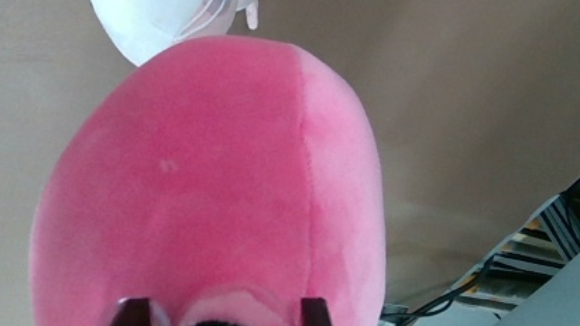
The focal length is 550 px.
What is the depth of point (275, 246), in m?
0.16
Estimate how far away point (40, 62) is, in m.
0.56
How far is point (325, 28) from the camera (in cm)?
57.3
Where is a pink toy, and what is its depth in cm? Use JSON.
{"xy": [216, 191], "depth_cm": 16.9}
